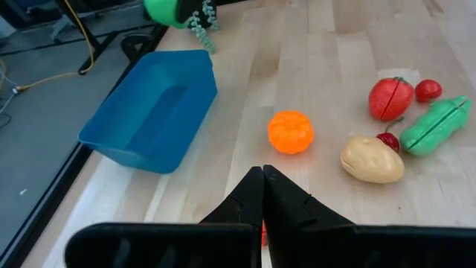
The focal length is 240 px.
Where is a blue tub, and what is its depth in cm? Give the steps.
Position in the image: (141, 129)
Edge pixels: (120, 84), (199, 127)
Apparent size = √((199 - 120)² + (127 - 84)²) = 90 px
Real size ≈ 13.7 cm
Distance = focal length × real size / apparent size = 240 × 13.7 / 90 = 36.5 cm
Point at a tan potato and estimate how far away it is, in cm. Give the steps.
Position in the image: (370, 161)
Edge pixels: (359, 179), (385, 145)
Apparent size = √((385 - 359)² + (179 - 145)²) = 43 px
Real size ≈ 4.0 cm
Distance = focal length × real size / apparent size = 240 × 4.0 / 43 = 22.3 cm
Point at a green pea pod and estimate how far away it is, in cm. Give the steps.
Position in the image: (445, 118)
Edge pixels: (427, 111), (447, 137)
Apparent size = √((447 - 427)² + (137 - 111)²) = 33 px
Real size ≈ 3.1 cm
Distance = focal length × real size / apparent size = 240 × 3.1 / 33 = 22.5 cm
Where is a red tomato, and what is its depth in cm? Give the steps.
Position in the image: (428, 89)
Edge pixels: (428, 80), (428, 101)
Apparent size = 101 - 80 = 21 px
Real size ≈ 2.5 cm
Distance = focal length × real size / apparent size = 240 × 2.5 / 21 = 28.6 cm
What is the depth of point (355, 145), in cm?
23.4
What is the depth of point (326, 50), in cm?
38.8
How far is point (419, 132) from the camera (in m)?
0.23
